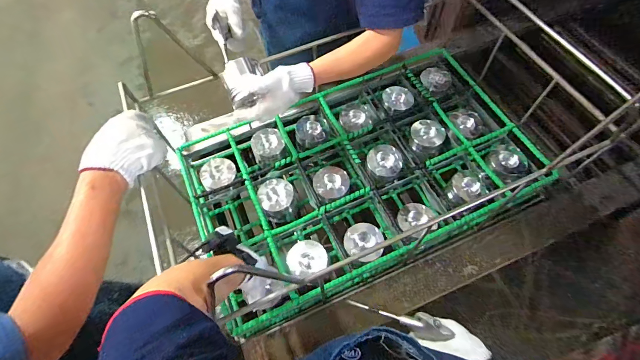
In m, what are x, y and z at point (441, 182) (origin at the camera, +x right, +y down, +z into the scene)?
(0.322, 0.006, 0.862)

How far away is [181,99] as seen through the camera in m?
1.826

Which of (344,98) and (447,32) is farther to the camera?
(447,32)

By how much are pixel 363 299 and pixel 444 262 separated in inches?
8.33

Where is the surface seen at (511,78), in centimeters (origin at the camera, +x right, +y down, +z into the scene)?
(63.8, -33.8, 108.8)

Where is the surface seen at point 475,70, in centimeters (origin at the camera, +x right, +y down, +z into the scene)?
(52.0, -36.6, 108.8)

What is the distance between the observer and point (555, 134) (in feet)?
3.600

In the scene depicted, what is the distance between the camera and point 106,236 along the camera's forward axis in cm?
48.2

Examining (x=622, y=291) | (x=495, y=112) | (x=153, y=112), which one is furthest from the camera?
(x=153, y=112)

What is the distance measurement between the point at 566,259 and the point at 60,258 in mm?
918

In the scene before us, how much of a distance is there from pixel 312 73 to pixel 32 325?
0.567 meters

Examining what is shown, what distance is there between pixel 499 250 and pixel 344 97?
0.549 meters

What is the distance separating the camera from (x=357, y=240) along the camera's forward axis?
0.726m

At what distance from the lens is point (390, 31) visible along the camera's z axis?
26.91 inches

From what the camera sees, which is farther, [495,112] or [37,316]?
[495,112]

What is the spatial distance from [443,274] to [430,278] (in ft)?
0.107

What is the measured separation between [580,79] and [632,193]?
1.249 ft

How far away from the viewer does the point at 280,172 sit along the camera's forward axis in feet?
2.658

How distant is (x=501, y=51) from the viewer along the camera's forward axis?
1069mm

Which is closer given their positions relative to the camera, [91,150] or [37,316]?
[37,316]

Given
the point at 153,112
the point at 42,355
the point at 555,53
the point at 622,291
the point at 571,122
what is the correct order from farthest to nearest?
the point at 153,112 > the point at 571,122 > the point at 555,53 > the point at 622,291 > the point at 42,355

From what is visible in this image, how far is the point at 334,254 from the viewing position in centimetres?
78.4

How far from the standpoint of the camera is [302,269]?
27.63 inches
